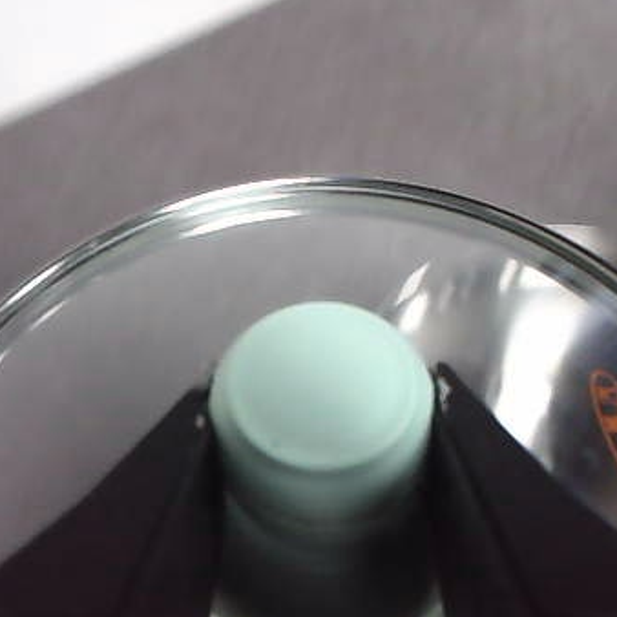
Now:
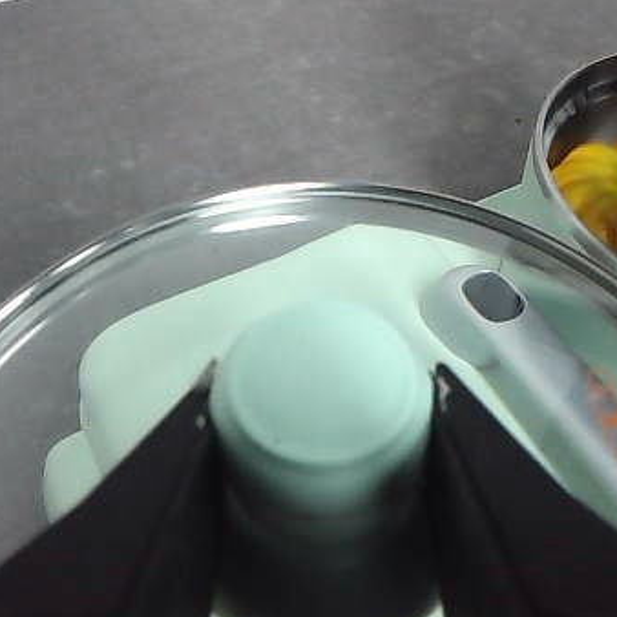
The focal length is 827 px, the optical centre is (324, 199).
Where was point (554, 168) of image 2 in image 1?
hidden
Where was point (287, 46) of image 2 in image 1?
[91, 231]
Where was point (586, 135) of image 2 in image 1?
hidden
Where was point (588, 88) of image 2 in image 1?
hidden
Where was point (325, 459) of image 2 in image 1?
moved
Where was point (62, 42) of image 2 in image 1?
out of view
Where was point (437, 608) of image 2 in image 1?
moved
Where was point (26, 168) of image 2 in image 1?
out of view
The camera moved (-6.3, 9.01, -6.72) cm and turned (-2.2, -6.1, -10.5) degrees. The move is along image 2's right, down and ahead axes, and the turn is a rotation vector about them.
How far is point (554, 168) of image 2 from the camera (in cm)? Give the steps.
Same point in image 1: hidden, so can't triangulate
Depth by eye ≈ 34.8 cm
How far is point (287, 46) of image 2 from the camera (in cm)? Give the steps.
Same point in image 1: (91, 231)
Lens distortion: small
Corrected for the turn = (91, 231) rotated by (2.2, 6.1, 10.5) degrees = (184, 165)
Disparity in y = 165 - 46 = 119 px
Pixels from centre = 165 - 199 = -34 px
Depth = (focal length · move down - pixels from centre · move ahead) / disparity = (827 · 9.01 - (-34) · (-6.72)) / 119 = (7451.27 - 228.48) / 119 = 7222.79 / 119 = 60.7 cm
